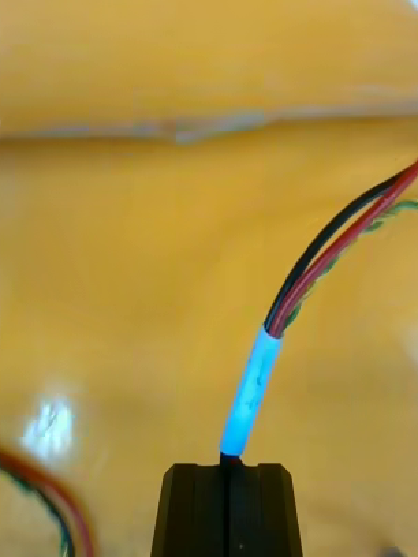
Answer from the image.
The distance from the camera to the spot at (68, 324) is 131mm.
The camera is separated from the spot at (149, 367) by 135mm.
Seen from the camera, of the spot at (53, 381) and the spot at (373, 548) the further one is the spot at (373, 548).
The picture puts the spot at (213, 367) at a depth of 135mm.
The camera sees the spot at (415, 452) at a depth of 146mm.
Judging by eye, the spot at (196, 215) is 119mm from the camera.
